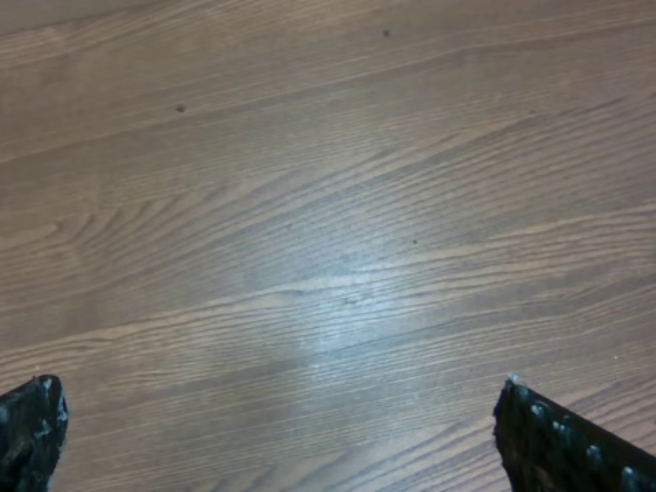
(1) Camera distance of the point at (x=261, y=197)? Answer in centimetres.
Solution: Close to 47.0 centimetres.
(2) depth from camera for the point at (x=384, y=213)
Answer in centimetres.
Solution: 47.4 centimetres or so.
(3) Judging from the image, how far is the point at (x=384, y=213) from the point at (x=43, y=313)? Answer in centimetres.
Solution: ~36.5 centimetres
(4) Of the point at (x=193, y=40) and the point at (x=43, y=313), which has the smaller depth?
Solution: Pretty sure it's the point at (x=43, y=313).
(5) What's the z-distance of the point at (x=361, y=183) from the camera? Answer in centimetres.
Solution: The camera is 48.1 centimetres from the point at (x=361, y=183).
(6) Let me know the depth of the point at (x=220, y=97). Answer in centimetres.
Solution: Around 49.8 centimetres.
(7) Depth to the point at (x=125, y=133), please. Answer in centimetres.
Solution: Looks like 48.0 centimetres.
